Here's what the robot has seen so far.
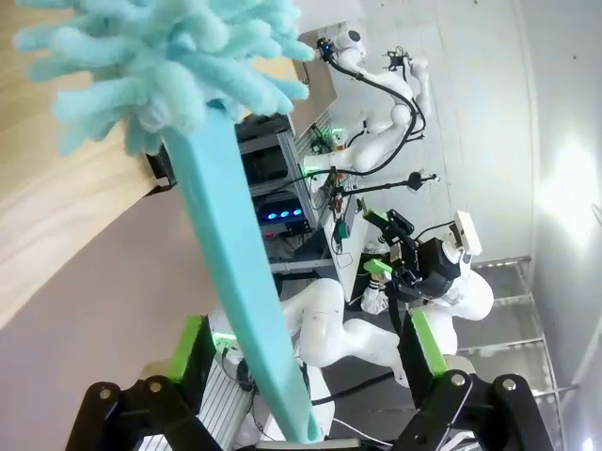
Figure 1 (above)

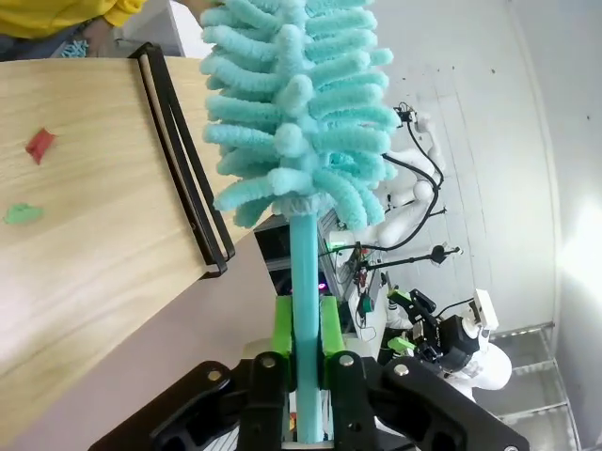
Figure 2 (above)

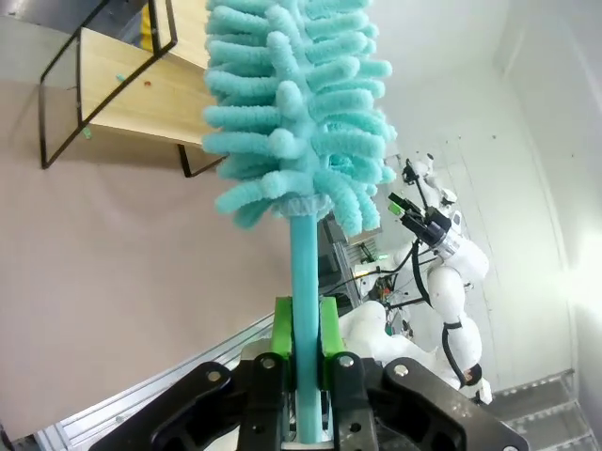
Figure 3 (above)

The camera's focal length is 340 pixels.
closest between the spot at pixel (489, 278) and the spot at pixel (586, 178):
spot at pixel (586, 178)
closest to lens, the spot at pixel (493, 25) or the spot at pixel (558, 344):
spot at pixel (493, 25)
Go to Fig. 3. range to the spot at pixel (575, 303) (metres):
2.76
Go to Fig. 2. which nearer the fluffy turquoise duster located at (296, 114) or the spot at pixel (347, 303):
fluffy turquoise duster located at (296, 114)
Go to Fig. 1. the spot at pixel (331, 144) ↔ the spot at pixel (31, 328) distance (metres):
2.24
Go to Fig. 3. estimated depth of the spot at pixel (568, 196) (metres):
2.42
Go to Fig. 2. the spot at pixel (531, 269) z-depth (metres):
3.03
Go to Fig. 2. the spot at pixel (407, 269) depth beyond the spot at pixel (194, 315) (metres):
2.91
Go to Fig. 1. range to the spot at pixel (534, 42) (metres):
2.09
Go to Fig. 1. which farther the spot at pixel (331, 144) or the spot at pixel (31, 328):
spot at pixel (331, 144)
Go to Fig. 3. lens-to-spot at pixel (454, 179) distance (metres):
3.32
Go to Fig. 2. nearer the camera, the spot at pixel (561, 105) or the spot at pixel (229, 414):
spot at pixel (229, 414)
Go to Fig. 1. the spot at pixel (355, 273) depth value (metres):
2.33
